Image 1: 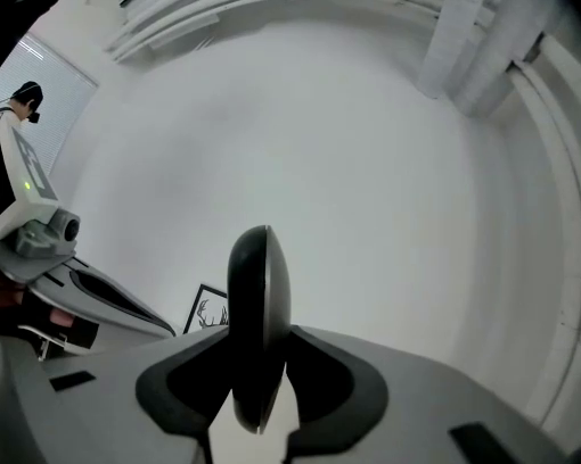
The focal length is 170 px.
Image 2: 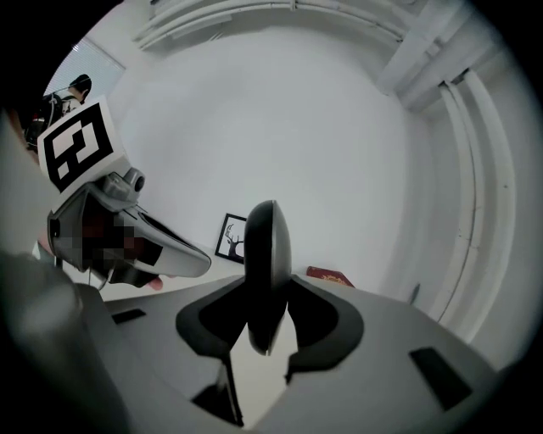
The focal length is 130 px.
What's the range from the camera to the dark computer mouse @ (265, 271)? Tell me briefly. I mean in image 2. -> Around 0.080 m.
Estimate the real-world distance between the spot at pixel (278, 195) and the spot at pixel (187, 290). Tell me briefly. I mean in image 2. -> ~0.533 m
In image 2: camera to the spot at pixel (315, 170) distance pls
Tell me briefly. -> Maybe 0.558 m.
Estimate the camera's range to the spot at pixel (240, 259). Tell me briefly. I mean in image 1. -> Estimated at 0.083 m.
